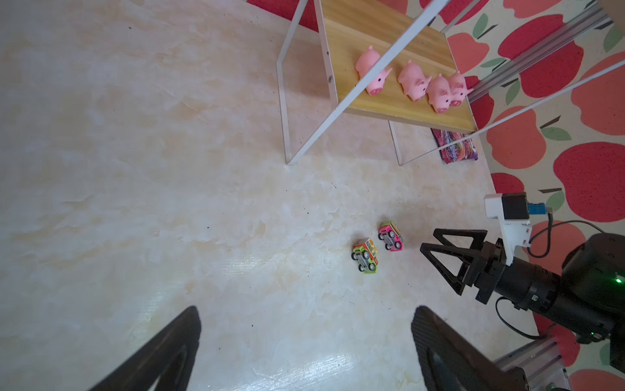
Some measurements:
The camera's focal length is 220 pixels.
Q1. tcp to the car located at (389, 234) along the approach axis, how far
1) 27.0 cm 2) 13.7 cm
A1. 1

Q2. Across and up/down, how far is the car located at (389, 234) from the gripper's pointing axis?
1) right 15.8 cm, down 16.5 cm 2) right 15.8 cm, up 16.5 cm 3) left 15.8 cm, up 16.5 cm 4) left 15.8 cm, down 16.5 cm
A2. 1

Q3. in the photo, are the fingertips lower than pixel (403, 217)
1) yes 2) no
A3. 1

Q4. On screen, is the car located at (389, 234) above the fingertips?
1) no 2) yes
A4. 2

